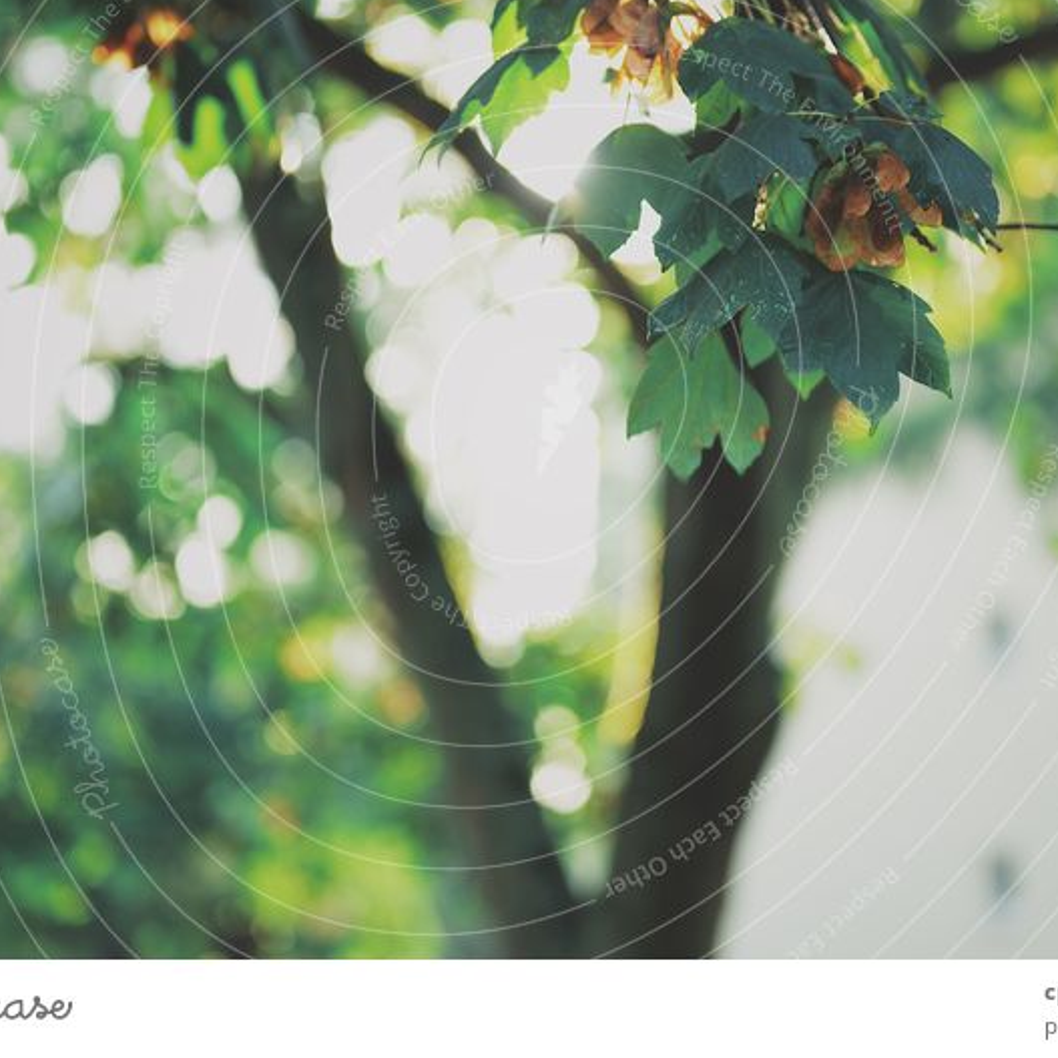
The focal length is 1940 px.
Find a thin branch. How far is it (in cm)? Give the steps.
Location: (466, 149)
Edges: (302, 17), (643, 310)
Span in the image = √((643 - 302)² + (310 - 17)²) = 450 px
Actual span ≈ 48.3 cm
Depth = focal length × actual span / span in the image = 1940 × 48.3 / 450 = 208.2 cm
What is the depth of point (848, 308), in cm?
121.7
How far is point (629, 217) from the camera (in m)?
1.25
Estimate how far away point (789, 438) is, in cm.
212.0
